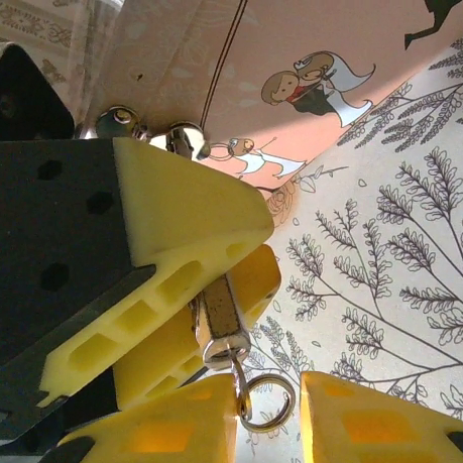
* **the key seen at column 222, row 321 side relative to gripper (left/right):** Left
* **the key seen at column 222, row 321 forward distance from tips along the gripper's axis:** 0.006 metres
